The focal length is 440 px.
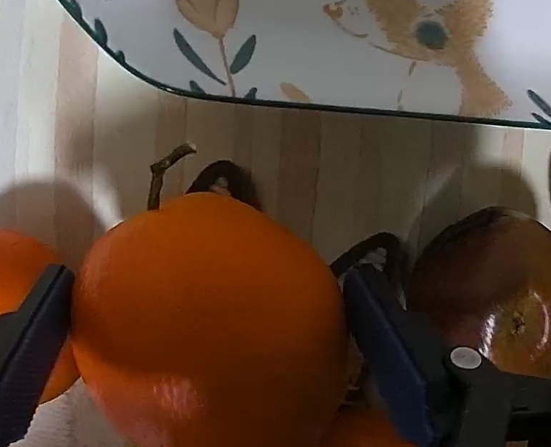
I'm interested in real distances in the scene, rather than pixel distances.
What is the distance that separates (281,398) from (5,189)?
13.1 cm

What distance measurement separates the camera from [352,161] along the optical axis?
0.163 metres

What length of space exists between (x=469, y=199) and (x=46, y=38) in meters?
0.181

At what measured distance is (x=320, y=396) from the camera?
0.332 ft

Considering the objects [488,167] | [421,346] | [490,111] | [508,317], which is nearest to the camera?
[421,346]

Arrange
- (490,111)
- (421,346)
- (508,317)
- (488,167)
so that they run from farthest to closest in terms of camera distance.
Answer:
(488,167), (490,111), (508,317), (421,346)

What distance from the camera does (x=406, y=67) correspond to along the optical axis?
0.142 meters

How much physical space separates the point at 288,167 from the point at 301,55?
0.041 metres

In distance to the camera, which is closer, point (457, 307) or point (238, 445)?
point (238, 445)

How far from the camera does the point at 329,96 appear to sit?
0.429ft

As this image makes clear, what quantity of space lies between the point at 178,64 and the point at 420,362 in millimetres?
107

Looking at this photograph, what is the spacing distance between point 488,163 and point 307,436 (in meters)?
0.129

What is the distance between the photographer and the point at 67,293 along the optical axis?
0.321 ft

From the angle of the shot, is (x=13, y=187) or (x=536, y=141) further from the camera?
(x=536, y=141)

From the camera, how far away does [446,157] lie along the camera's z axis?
167 millimetres

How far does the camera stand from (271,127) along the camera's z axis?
15.6cm

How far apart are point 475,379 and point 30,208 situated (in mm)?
158

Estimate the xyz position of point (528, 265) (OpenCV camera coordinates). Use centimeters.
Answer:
(7.8, 1.6, 12.0)

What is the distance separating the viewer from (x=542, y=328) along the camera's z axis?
117mm

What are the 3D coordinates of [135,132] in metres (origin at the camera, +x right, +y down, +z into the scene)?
(-0.050, -0.032, 0.151)

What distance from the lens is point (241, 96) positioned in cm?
12.8

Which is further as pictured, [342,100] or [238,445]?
[342,100]

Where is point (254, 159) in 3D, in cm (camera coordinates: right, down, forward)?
(-0.8, -2.3, 15.8)
